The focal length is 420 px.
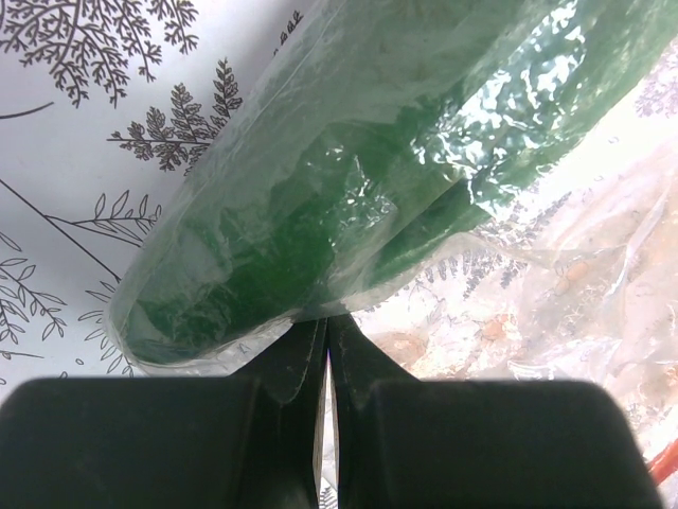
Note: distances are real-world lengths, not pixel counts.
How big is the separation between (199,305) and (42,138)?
5.4 cm

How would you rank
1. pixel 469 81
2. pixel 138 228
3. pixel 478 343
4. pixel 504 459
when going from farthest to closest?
pixel 478 343, pixel 138 228, pixel 469 81, pixel 504 459

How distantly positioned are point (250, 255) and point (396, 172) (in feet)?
0.112

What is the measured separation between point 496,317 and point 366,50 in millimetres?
148

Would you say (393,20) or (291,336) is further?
(291,336)

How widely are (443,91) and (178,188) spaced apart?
0.238ft

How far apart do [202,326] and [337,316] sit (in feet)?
0.131

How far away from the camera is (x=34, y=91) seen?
0.090 m

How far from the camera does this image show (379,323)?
16.8 cm

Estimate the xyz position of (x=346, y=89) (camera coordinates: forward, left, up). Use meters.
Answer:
(0.078, -0.003, 0.032)

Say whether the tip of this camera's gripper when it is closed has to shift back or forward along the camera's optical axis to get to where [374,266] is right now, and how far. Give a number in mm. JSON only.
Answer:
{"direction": "back", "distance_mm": 50}

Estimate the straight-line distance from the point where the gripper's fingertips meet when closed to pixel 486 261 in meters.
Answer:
0.069

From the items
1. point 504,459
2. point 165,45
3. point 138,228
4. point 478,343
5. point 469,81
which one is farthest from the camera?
point 478,343

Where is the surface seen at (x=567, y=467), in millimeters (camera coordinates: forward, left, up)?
(29, -17, -15)

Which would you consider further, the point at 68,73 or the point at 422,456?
the point at 68,73

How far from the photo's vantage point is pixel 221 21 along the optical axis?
9.4 cm

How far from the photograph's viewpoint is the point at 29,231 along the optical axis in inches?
4.17

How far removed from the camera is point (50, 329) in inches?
4.84

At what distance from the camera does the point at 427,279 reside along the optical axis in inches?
6.37

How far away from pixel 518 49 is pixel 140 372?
143 millimetres

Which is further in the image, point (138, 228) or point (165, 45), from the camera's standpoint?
point (138, 228)

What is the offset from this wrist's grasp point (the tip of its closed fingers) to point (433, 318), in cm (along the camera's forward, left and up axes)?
(2.7, -4.5, -0.8)

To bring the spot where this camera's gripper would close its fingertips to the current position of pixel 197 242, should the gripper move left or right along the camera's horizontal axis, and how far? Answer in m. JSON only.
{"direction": "left", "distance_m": 0.028}

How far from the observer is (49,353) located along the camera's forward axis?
0.127m

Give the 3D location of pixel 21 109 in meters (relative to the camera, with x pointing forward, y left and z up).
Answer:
(0.092, 0.069, 0.033)

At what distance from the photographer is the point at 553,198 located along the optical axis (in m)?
0.160

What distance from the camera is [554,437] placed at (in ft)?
0.100
